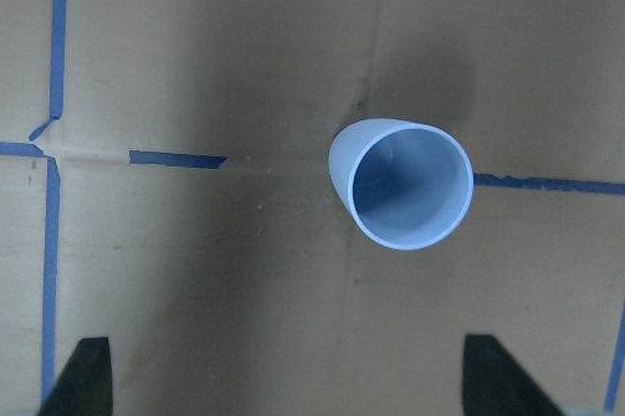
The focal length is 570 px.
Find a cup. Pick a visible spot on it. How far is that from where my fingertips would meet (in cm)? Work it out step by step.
Where the fingertips would meet: pixel (290, 341), depth ≈ 16.0 cm
Cup: pixel (400, 173), depth ≈ 44.0 cm
Ahead = object depth - fingertip depth = 44.0 - 16.0 = 28.0 cm
Right of the fingertips ≈ 10.5 cm
Down from the fingertips ≈ -2.7 cm
Total distance = sqrt(ahead^2 + right^2 + down^2) = sqrt(28.0^2 + 10.5^2 + (-2.7)^2) = 30.0 cm
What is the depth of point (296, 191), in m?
0.45
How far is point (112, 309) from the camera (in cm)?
45.8
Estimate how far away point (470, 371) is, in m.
0.14
